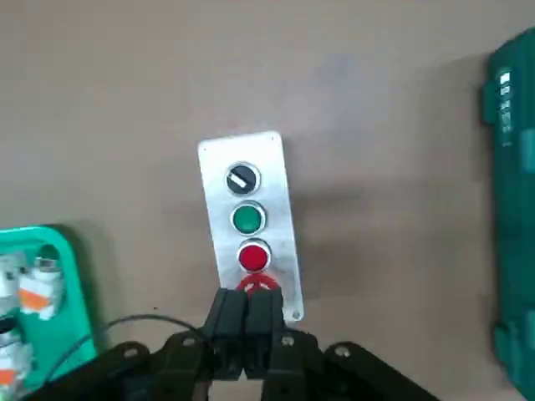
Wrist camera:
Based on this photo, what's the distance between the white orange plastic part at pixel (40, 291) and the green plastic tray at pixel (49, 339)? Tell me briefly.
roughly 8.3 cm
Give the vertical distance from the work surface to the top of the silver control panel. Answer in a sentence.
It reaches 8.5 cm.
